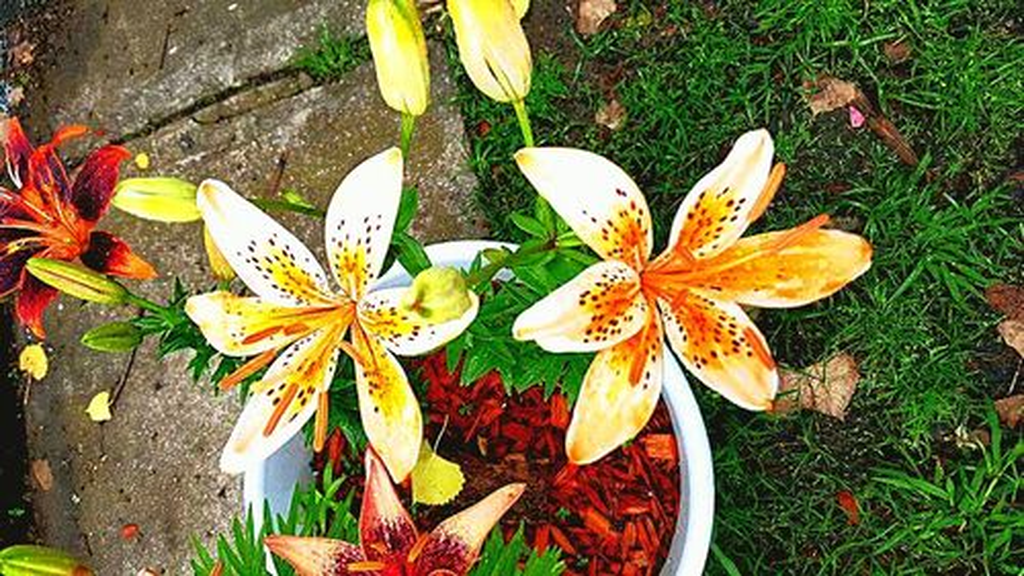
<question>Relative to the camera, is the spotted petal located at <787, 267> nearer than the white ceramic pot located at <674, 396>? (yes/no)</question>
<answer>Yes</answer>
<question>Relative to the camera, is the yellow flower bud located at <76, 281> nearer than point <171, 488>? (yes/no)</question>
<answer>Yes</answer>
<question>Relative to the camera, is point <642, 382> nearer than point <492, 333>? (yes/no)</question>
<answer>Yes</answer>
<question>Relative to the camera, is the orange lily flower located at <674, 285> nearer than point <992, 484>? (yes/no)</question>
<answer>Yes</answer>
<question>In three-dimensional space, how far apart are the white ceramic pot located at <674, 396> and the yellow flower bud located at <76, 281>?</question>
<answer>15.0in</answer>
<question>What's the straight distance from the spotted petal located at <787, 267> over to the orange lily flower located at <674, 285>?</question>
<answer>2.1in</answer>
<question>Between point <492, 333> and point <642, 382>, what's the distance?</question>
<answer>6.6in</answer>
